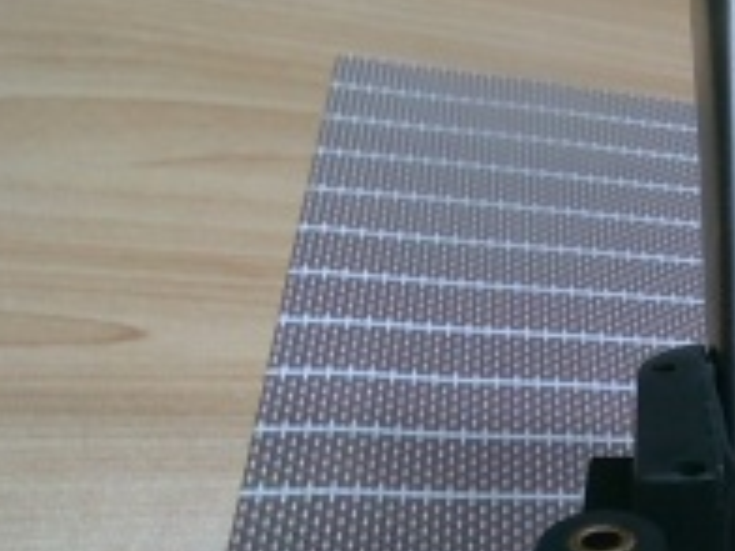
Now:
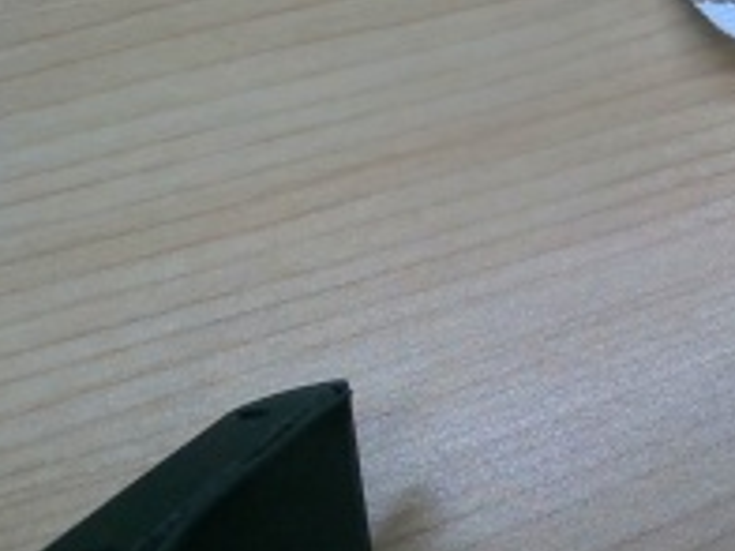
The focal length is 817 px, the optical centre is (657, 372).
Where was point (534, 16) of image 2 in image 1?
out of view
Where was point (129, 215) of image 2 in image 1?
out of view
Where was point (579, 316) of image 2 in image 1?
out of view
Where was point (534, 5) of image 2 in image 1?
out of view
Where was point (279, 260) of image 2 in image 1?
out of view
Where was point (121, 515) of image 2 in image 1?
on the gripper
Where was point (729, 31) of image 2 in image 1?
out of view
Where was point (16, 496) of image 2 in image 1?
out of view
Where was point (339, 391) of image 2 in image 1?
on the gripper
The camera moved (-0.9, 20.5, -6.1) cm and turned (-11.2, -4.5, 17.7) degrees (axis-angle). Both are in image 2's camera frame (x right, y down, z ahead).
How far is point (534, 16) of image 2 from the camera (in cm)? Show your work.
Match in image 1: out of view, so can't triangulate
Estimated depth ≈ 14.1 cm
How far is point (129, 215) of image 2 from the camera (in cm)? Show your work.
Match in image 1: out of view, so can't triangulate
Estimated depth ≈ 12.2 cm
